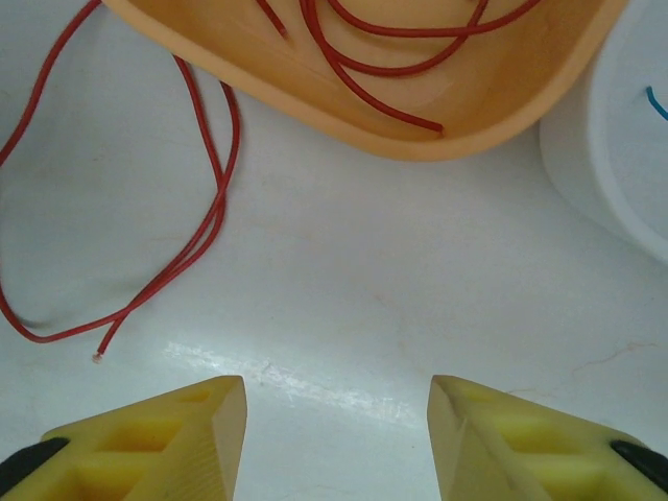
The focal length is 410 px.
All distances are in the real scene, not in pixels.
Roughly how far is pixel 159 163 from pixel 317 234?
0.268 ft

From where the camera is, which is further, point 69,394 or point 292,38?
point 69,394

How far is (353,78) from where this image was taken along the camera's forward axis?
176 millimetres

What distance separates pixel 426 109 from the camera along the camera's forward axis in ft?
0.57

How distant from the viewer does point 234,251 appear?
19.6 cm

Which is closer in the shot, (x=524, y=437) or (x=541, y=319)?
(x=524, y=437)

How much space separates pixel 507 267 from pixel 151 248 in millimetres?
169

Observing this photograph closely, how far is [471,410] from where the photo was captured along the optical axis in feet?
0.24

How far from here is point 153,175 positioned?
19.3 cm

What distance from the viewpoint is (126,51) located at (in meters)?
0.18

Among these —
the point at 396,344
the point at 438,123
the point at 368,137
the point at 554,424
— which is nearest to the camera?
the point at 554,424

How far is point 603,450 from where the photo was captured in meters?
0.06

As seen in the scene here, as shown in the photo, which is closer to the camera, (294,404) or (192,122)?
(192,122)

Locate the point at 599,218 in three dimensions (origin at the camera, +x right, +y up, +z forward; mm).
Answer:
(95, 11, 145)

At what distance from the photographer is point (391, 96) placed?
176 mm

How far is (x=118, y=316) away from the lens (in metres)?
0.20

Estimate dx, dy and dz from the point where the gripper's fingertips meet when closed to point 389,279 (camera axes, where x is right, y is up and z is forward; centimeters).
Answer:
(2.6, 2.0, 9.9)

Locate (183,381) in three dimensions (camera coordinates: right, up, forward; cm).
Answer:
(-7.7, -6.8, 21.1)

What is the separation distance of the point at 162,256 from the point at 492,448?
0.579ft

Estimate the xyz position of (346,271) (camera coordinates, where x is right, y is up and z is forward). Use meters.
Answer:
(0.007, -0.010, 0.194)

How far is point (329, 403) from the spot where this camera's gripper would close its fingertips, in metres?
0.12

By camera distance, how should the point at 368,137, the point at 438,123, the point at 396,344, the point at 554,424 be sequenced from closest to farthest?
the point at 554,424, the point at 368,137, the point at 438,123, the point at 396,344

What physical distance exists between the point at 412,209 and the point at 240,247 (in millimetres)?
83

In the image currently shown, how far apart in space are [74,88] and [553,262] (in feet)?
0.77

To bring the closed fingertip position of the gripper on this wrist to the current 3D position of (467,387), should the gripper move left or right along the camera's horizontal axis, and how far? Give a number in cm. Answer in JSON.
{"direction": "right", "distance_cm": 2.6}

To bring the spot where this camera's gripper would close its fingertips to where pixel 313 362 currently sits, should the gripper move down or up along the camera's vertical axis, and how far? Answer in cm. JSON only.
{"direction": "down", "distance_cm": 2.2}

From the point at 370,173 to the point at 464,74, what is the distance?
0.186 ft
